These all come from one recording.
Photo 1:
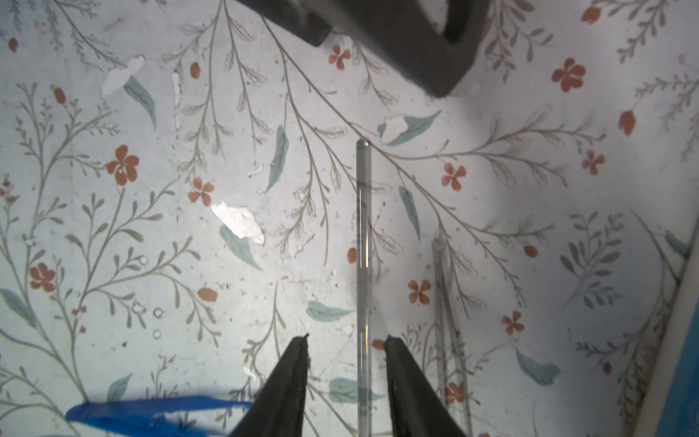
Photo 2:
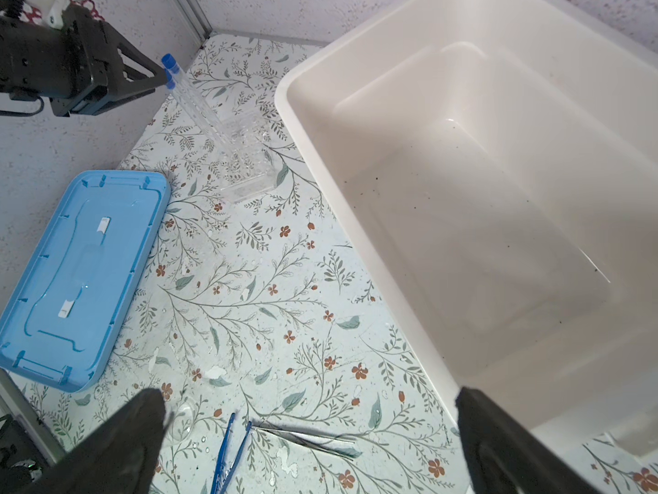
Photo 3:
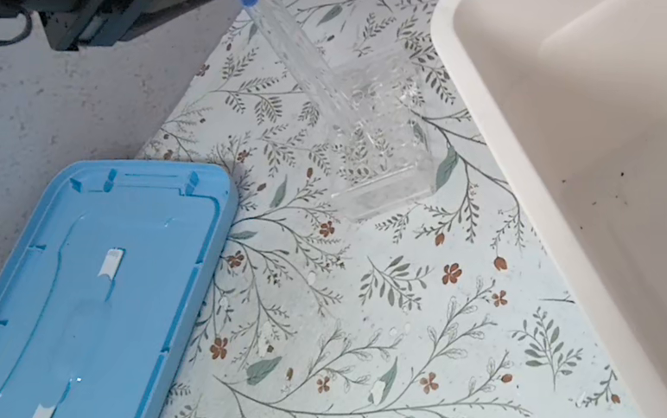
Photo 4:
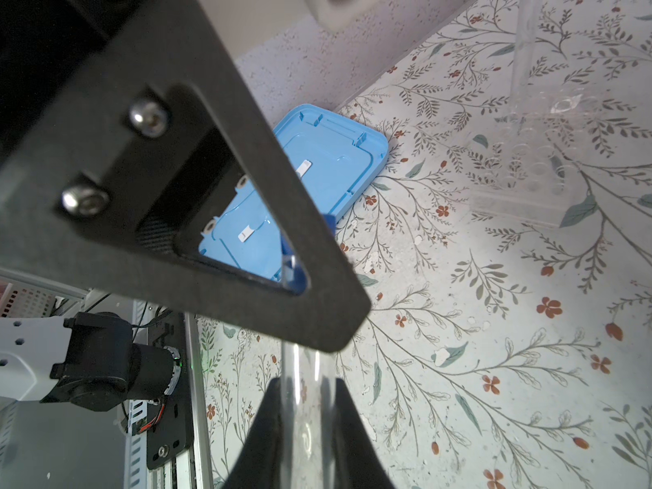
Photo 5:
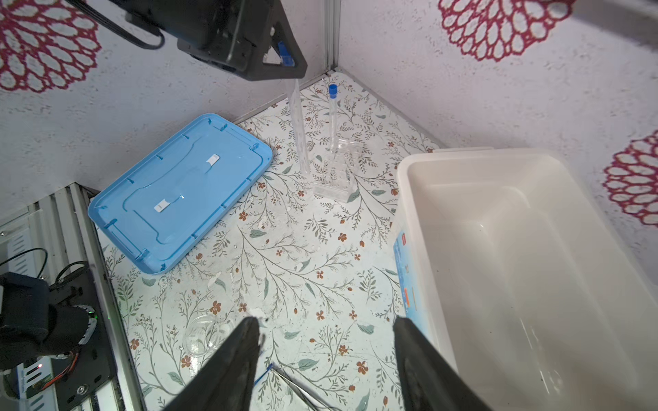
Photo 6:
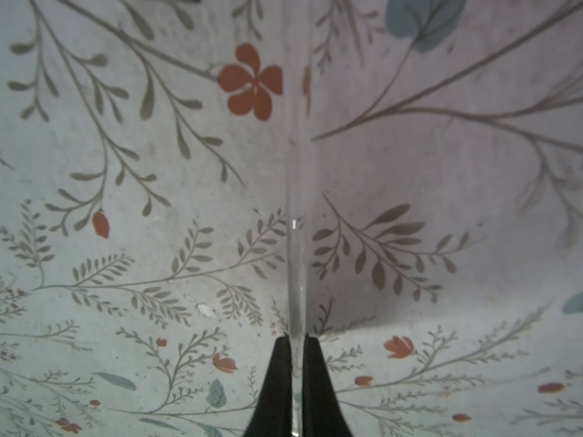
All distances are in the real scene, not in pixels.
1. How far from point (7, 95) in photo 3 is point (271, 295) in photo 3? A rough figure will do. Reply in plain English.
It's about 0.35 m.
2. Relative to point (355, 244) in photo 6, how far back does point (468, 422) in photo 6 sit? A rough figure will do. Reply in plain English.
It's 0.03 m farther away.
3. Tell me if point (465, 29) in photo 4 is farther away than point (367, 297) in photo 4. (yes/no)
yes
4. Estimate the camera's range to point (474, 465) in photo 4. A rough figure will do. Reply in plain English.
Approximately 0.23 m.
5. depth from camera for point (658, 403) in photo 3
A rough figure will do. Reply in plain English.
0.17 m, roughly.
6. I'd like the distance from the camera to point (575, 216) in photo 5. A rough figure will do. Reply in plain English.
Looks like 0.30 m.
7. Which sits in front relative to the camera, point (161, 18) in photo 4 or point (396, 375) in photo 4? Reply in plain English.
Point (161, 18) in photo 4, it seems.
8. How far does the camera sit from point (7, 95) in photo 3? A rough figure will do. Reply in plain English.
0.69 m.
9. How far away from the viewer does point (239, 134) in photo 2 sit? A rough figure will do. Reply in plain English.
Roughly 0.52 m from the viewpoint.
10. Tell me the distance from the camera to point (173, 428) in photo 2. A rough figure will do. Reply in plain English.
0.38 m from the camera.
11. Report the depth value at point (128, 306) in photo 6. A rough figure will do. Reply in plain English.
Estimated at 0.12 m.
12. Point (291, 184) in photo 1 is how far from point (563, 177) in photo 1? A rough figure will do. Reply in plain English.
They're about 0.15 m apart.
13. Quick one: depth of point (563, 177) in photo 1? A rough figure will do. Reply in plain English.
I'd say 0.13 m.
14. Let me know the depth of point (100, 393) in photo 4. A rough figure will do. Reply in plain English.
Depth: 0.28 m.
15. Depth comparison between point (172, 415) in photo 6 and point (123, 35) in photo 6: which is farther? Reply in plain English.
Point (172, 415) in photo 6 sits farther back.
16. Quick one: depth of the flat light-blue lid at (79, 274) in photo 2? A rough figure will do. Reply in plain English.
Depth: 0.49 m.
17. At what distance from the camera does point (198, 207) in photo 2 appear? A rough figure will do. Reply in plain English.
Roughly 0.49 m.
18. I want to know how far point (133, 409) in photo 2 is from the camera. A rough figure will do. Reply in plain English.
0.08 m or so.
